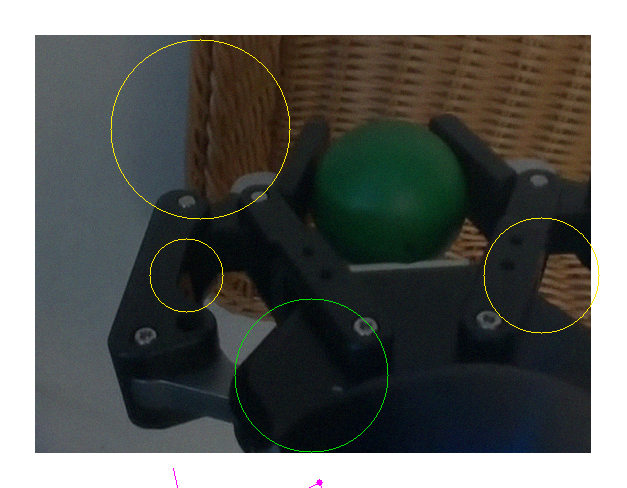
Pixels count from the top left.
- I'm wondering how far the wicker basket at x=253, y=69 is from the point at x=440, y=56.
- Straight line: 81 millimetres.
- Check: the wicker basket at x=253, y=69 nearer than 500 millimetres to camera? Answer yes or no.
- Yes
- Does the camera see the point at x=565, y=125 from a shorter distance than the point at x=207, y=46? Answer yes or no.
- No
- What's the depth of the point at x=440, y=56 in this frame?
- Looks like 358 millimetres.
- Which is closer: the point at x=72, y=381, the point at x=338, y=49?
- That would be the point at x=338, y=49.
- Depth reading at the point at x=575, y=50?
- The camera is 352 millimetres from the point at x=575, y=50.
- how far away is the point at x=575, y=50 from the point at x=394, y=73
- Roughly 75 millimetres in a straight line.
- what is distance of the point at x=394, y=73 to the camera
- The point at x=394, y=73 sits about 365 millimetres away.
